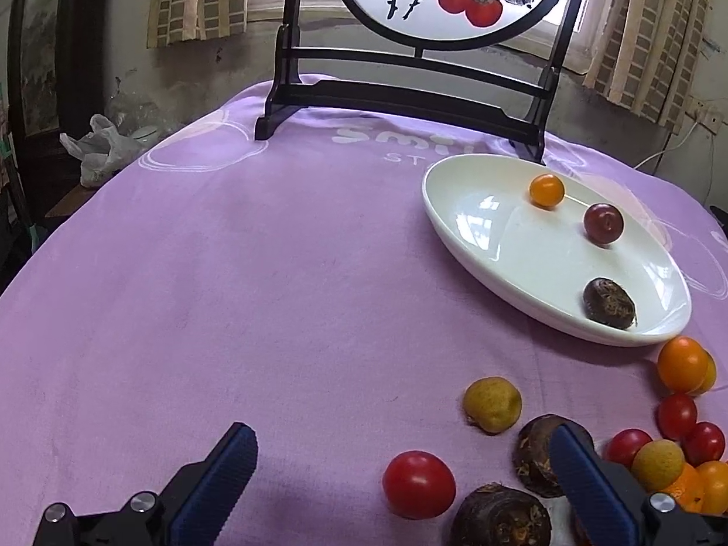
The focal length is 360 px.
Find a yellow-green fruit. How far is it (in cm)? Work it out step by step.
Position in the image: (489, 402)
Edge pixels: (472, 423), (512, 384)
Apparent size = sqrt((512 - 472)**2 + (423 - 384)**2) = 56 px
True size ~ 2.7 cm
Distance = focal length * true size / apparent size = 360 * 2.7 / 56 = 17.4 cm
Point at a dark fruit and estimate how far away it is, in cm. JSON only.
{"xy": [499, 535], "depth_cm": 11.8}
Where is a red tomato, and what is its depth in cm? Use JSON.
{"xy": [418, 482], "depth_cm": 13.0}
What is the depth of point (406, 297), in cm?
22.5
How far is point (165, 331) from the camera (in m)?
0.175
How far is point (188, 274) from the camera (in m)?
0.205
